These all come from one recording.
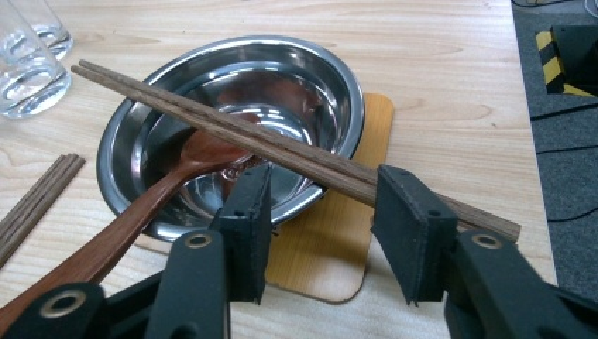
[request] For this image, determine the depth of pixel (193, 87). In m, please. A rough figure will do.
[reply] 0.20 meters
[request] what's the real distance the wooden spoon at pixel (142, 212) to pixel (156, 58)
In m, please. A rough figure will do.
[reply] 0.22 meters
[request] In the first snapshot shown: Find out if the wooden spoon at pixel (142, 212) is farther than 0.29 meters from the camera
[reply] no
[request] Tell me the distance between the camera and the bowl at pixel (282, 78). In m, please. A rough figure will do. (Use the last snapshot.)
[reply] 0.19 meters
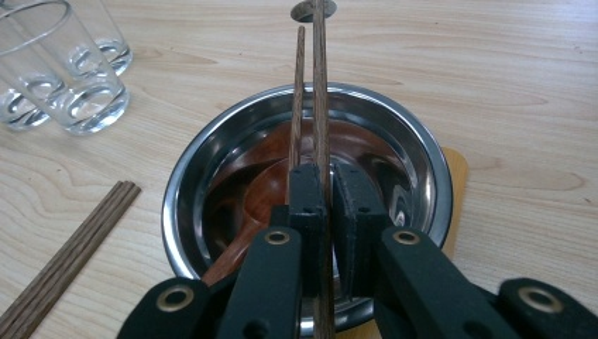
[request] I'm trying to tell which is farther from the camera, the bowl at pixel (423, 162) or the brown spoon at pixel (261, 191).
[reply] the brown spoon
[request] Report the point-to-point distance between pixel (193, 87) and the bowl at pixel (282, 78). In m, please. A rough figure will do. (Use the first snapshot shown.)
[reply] 0.06 meters
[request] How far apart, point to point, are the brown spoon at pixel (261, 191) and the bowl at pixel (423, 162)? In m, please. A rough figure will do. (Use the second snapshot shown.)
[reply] 0.09 meters
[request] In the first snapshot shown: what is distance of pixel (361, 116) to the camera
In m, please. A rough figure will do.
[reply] 0.14 meters
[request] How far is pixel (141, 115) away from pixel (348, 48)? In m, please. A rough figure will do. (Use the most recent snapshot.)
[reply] 0.20 meters
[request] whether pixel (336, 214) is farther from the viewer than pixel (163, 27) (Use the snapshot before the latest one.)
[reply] no
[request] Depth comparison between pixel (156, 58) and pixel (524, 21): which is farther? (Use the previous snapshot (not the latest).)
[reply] pixel (524, 21)
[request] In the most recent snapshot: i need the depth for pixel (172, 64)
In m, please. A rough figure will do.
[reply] 0.31 meters
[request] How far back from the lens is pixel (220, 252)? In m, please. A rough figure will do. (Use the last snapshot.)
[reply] 0.15 meters
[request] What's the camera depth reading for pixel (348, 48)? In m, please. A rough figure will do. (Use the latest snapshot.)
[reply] 0.28 meters
